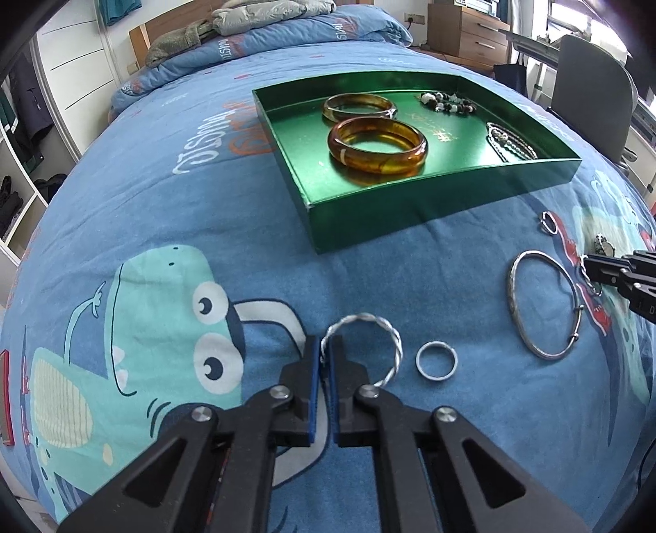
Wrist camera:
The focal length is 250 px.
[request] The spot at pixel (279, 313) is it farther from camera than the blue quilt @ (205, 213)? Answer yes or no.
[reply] No
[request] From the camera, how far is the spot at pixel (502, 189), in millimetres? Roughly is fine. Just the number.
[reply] 136
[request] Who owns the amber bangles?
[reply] I can't tell who owns them from the photo.
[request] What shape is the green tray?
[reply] Rectangular, with raised sides
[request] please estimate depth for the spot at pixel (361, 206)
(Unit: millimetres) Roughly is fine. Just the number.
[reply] 113
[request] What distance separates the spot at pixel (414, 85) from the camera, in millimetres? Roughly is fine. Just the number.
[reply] 252
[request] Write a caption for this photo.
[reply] A robot gripper reaches toward a twisted silver bangle on a dinosaur-print bed, near a green tray of jewellery.
